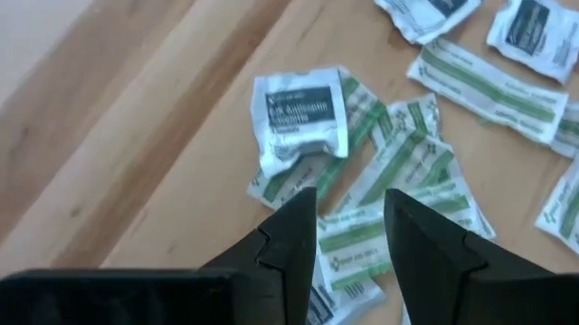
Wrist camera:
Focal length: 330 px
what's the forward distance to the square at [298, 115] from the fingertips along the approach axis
approx. 0.071 m
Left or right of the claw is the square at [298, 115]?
left
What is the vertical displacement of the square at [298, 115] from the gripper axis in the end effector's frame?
0.013 m up
